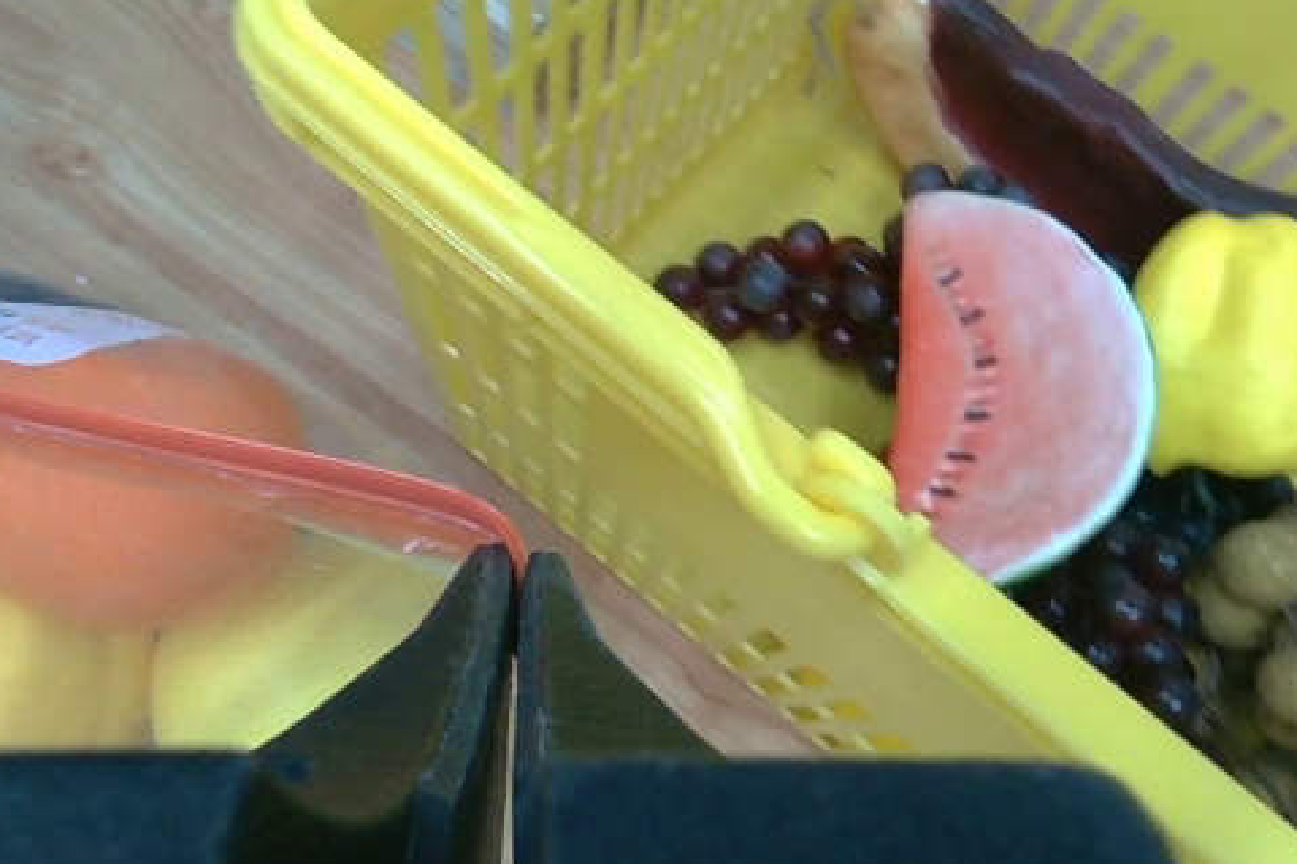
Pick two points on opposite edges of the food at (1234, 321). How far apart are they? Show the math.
Actual span ≈ 8.9 cm
Opposite edges: (1223, 216), (1251, 475)
Span in the image = √((1251 - 1223)² + (475 - 216)²) = 261 px
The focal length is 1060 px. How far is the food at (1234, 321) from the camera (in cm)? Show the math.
Depth = focal length · actual span / span in the image = 1060 · 8.9 / 261 = 36.1 cm
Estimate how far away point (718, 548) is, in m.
0.262
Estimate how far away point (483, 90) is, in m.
0.271
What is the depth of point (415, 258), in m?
0.253
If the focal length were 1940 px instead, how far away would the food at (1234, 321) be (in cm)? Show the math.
Depth = focal length · actual span / span in the image = 1940 · 8.9 / 261 = 66.2 cm
